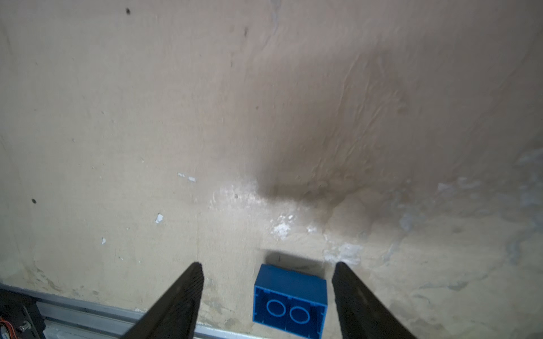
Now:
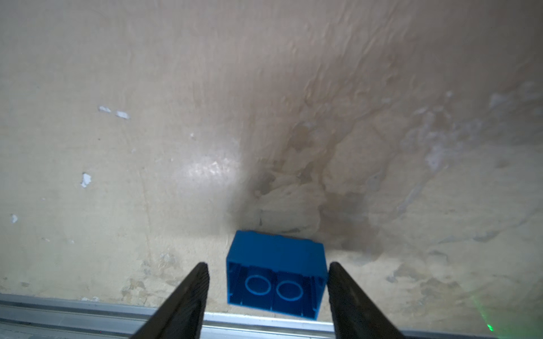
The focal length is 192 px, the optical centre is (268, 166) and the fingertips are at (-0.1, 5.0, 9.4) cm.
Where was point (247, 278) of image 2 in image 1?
[268, 301]
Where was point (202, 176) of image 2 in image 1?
[239, 222]
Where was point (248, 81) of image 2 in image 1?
[274, 165]
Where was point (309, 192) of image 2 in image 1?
[315, 239]
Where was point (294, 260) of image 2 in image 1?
[303, 291]
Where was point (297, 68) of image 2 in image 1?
[305, 159]
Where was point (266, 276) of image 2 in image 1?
[283, 301]
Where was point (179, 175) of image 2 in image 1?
[223, 220]
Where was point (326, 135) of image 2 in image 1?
[326, 201]
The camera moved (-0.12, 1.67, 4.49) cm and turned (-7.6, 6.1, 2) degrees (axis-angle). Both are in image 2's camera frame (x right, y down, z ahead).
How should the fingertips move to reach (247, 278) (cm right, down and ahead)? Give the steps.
Same point in image 1: (268, 301)
Lens distortion: small, but non-square pixels can throw off triangulation
Estimated depth ≈ 9.4 cm
Right of the camera ≈ -1.0 cm
Down from the camera ≈ 5.1 cm
From the fingertips = (right, down, depth) − fingertips = (-1.0, 5.1, 9.4) − (-0.1, 5.0, 9.4) = (-0.9, 0.1, 0.0) cm
If I closed now, would that point be between the fingertips? yes
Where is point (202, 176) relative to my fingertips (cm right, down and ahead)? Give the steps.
Same point in image 1: (239, 222)
Lens distortion: small, but non-square pixels can throw off triangulation
Estimated depth ≈ 10.4 cm
Right of the camera = (x − centre x) × depth ÷ focal length = (202 − 268) × 10.4 ÷ 192 = -3.6 cm
Down from the camera = (y − centre y) × depth ÷ focal length = (176 − 166) × 10.4 ÷ 192 = 0.5 cm
From the fingertips = (right, down, depth) − fingertips = (-3.6, 0.5, 10.4) − (-0.1, 5.0, 9.4) = (-3.5, -4.5, 1.0) cm
If I closed now, would that point be between the fingertips? no
